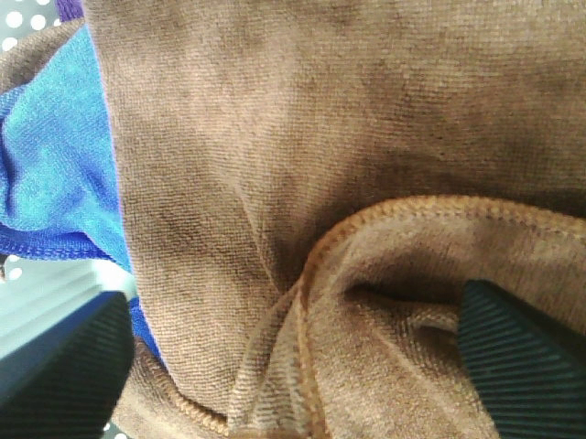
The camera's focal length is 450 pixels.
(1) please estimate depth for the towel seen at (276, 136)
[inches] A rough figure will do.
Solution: 6 in
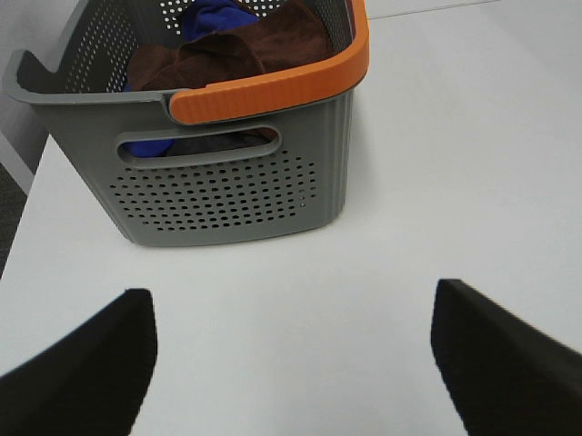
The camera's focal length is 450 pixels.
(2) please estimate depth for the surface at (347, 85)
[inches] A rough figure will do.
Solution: 12 in
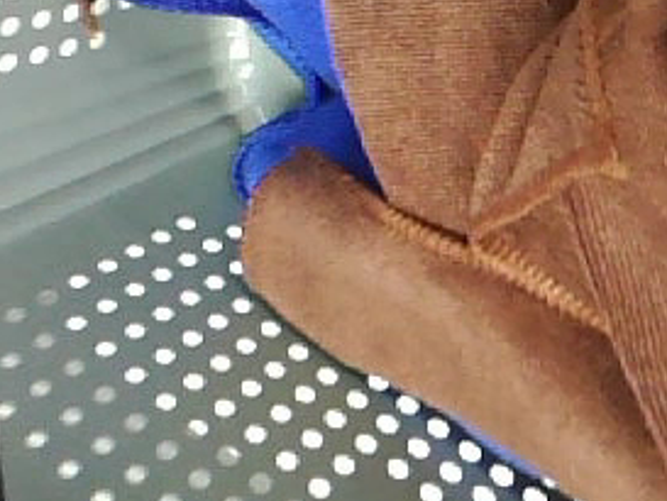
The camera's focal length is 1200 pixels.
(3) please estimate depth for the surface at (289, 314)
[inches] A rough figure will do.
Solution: 13 in
